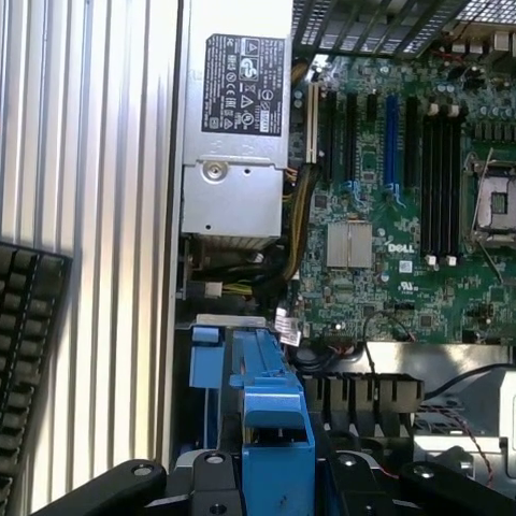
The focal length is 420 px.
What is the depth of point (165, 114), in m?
0.431
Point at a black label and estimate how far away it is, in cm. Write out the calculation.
Position in the image: (243, 69)
Endpoints: (241, 133), (246, 36)
Size in the image = √((246 - 241)² + (133 - 36)²) = 97 px
Actual size ≈ 6.3 cm
Distance = focal length × actual size / size in the image = 420 × 6.3 / 97 = 27.3 cm
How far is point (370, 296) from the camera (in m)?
0.411
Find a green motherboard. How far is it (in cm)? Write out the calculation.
Position in the image: (446, 225)
Endpoints: (435, 57), (435, 343)
Size in the image = 343 - 57 = 286 px
Actual size ≈ 28.6 cm
Distance = focal length × actual size / size in the image = 420 × 28.6 / 286 = 42.0 cm
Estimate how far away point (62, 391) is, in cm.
41.7
